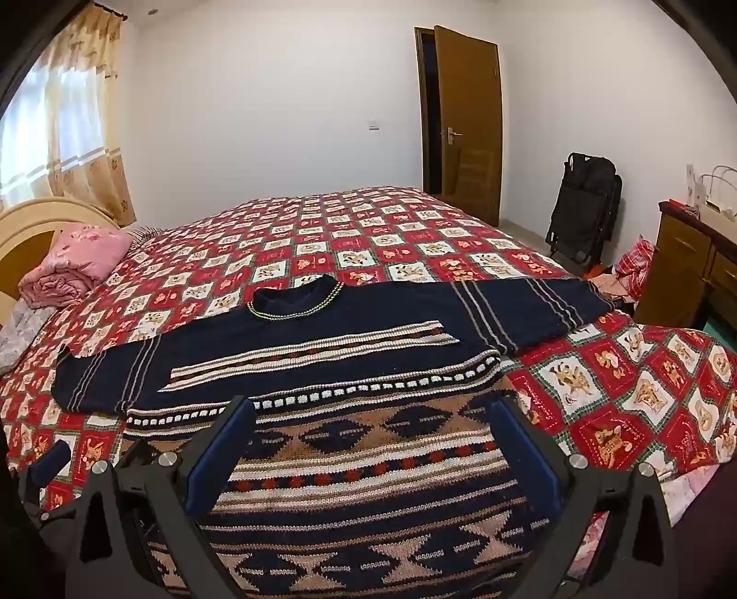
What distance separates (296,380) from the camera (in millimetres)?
314

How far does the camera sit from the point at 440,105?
6.038 ft

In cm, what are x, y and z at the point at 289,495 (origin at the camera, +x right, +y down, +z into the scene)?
(-7.2, 15.6, 20.6)

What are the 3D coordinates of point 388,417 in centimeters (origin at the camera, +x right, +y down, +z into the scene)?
(1.7, 9.8, 26.7)

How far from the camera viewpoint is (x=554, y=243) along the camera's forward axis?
1.76 metres

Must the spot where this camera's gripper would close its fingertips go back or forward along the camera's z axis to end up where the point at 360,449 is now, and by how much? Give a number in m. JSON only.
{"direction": "forward", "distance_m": 0.111}

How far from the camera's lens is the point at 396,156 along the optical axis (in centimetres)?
217.0

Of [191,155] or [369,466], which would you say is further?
[191,155]

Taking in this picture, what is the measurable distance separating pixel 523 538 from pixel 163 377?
1.552ft

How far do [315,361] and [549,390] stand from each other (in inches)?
11.32

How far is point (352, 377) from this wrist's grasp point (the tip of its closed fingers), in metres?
0.19

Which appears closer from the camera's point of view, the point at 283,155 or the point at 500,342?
the point at 500,342

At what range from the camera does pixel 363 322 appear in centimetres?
40.0

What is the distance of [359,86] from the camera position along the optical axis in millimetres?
1755

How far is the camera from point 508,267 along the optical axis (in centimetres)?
54.2

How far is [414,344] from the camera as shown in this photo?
35.5 centimetres

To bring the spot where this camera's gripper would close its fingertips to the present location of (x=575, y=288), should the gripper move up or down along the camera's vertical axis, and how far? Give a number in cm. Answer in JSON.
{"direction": "up", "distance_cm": 9.2}

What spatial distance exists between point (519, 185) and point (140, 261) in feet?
9.57

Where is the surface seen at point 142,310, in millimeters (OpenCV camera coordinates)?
(-547, -17, 515)

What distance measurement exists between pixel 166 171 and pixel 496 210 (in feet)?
9.81

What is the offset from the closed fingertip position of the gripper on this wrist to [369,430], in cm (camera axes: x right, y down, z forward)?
(-0.3, 7.1, 12.7)

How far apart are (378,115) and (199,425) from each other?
8.144 ft

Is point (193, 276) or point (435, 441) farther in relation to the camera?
point (193, 276)

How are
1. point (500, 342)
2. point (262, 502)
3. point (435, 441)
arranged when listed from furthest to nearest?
point (500, 342), point (435, 441), point (262, 502)

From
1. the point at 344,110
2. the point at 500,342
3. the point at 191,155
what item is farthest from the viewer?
the point at 344,110

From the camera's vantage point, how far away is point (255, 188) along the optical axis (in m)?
1.96

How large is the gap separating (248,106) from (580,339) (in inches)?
96.57
